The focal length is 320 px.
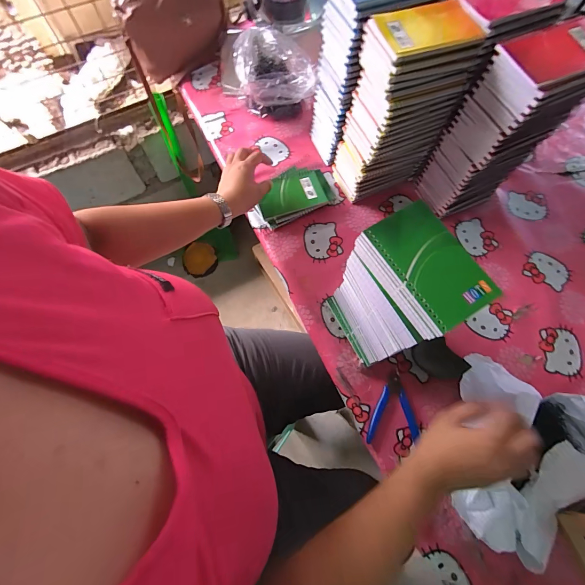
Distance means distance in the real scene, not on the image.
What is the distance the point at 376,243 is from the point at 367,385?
0.29m

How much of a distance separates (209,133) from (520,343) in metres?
0.74

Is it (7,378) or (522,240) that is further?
(522,240)

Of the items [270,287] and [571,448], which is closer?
[571,448]

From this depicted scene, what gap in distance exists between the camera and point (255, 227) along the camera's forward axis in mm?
634

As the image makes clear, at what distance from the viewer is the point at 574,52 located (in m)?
0.40

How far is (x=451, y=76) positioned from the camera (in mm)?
448

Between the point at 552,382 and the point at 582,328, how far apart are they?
0.12 m

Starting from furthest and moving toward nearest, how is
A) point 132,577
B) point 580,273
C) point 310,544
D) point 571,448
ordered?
1. point 580,273
2. point 571,448
3. point 310,544
4. point 132,577

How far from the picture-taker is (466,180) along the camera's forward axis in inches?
21.24

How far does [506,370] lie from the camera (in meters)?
0.53

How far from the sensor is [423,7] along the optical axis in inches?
16.73

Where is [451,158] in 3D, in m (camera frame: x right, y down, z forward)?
(0.271, -0.228, 0.539)

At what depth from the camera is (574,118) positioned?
2.370 feet

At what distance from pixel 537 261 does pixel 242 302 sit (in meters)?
0.99

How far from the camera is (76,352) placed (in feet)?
0.63

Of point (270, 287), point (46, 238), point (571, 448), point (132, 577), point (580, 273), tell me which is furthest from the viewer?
point (270, 287)

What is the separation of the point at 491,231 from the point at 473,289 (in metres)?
0.39

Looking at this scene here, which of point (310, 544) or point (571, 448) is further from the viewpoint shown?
point (571, 448)

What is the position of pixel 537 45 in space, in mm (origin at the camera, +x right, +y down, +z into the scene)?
(305, -308, 395)

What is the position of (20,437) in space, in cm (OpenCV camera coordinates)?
(-13.2, 7.0, 15.4)

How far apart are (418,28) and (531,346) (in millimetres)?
533

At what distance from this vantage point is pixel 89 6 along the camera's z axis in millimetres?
689
